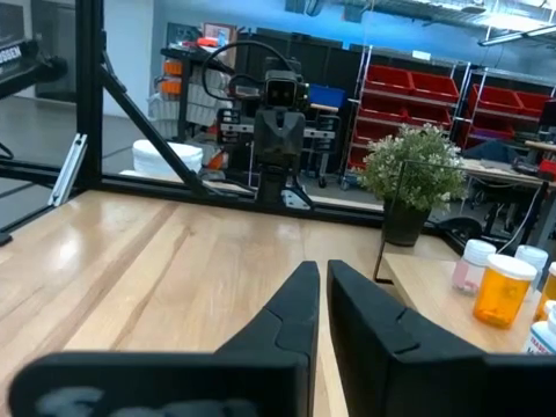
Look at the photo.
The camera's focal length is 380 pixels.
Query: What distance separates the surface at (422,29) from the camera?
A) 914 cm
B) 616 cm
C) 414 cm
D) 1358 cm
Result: C
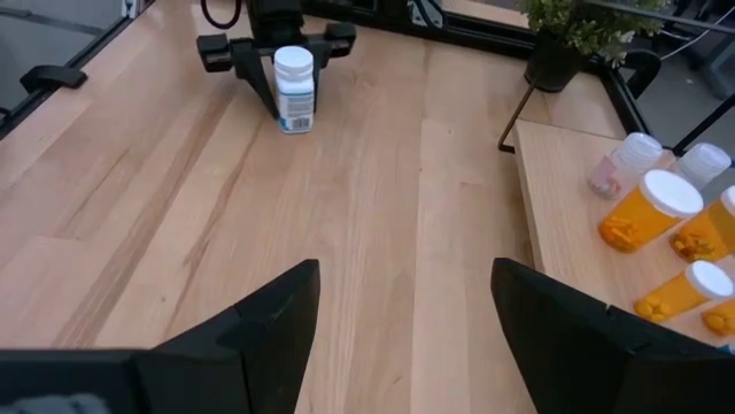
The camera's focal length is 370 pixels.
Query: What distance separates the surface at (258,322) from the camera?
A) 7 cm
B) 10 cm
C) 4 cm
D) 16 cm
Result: A
